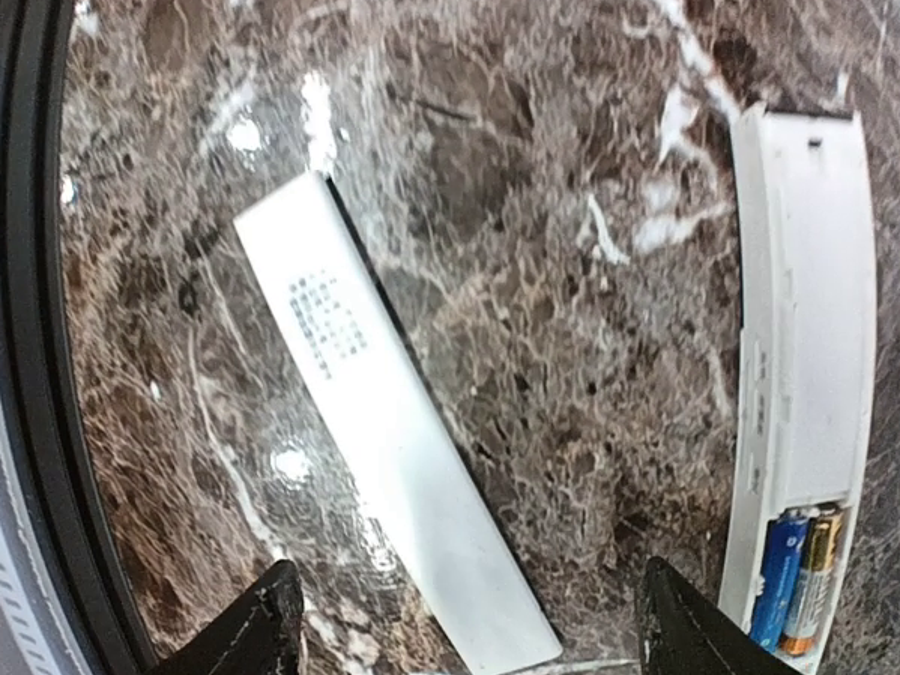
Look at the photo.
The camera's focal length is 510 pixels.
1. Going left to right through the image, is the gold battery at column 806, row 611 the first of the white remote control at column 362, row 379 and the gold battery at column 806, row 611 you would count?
no
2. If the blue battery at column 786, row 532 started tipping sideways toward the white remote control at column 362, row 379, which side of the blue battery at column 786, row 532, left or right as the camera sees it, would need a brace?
left
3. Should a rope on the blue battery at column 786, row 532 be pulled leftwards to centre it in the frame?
yes
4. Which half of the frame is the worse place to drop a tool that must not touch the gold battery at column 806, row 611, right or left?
right
